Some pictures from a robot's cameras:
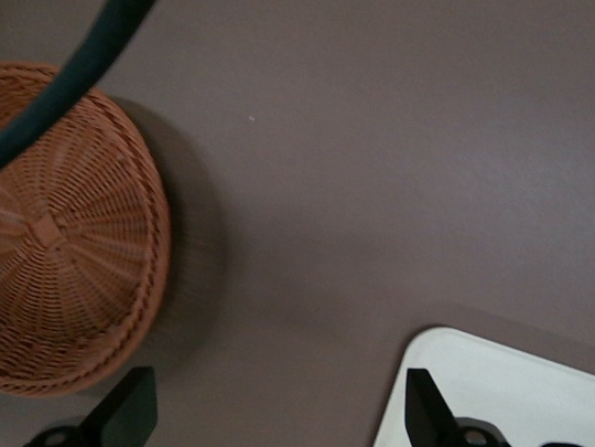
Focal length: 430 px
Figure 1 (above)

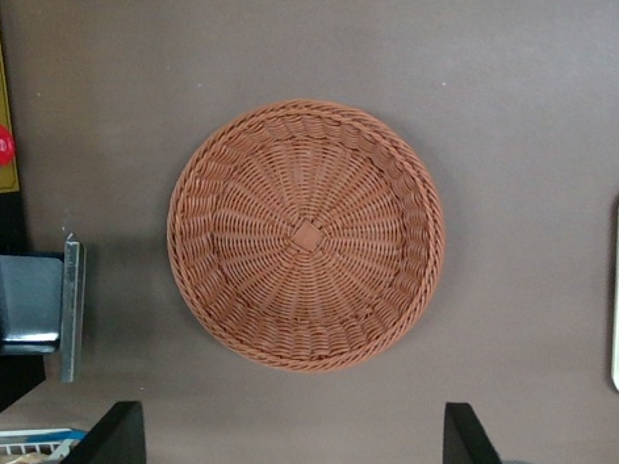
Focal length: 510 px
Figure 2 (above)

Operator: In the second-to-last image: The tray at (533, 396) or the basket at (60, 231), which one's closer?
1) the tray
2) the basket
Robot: 1
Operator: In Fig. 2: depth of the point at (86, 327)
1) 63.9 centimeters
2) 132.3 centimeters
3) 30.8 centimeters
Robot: 1
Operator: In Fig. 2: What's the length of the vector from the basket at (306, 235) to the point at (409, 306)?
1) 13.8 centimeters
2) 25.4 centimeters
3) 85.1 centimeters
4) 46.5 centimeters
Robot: 1
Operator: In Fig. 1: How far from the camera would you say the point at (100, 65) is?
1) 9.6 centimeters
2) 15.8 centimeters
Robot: 2
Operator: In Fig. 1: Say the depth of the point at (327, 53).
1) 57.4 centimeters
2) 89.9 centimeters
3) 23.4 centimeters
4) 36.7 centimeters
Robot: 4
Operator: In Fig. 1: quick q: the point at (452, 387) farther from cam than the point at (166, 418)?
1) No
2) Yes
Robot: 1
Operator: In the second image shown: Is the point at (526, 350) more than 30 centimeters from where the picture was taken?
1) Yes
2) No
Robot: 1
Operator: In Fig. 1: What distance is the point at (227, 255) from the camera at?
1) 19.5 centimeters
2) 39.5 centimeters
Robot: 2
